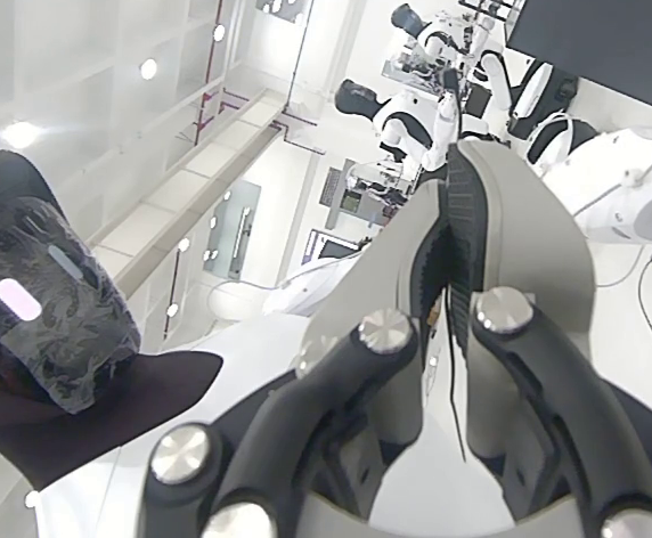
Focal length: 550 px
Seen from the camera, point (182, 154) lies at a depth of 709 cm.
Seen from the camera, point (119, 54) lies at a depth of 554 cm.
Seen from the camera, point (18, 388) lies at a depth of 48 cm.
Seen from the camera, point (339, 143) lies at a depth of 717 cm.
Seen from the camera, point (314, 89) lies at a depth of 734 cm.
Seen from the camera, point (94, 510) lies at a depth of 47 cm.
